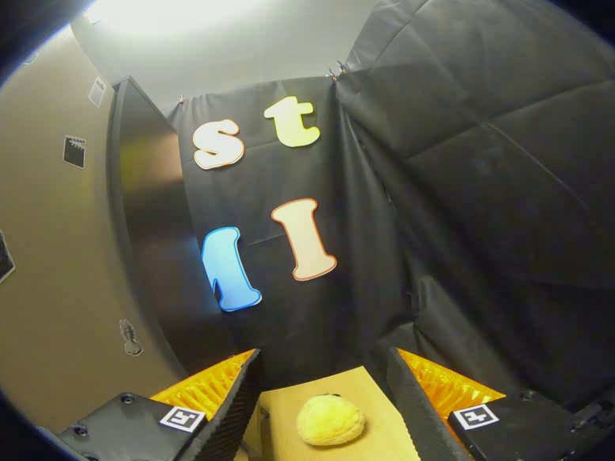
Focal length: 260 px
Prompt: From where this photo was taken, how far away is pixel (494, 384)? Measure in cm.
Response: I'd estimate 47.9 centimeters.

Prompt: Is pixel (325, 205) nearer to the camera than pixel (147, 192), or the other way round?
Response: Pixel (147, 192), I think.

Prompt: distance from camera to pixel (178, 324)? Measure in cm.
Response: Somewhere near 32.7 centimeters.

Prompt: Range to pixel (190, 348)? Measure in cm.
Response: Approximately 32.6 centimeters.

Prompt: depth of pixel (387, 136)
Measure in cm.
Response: Pixel (387, 136) sits about 73.6 centimeters away.

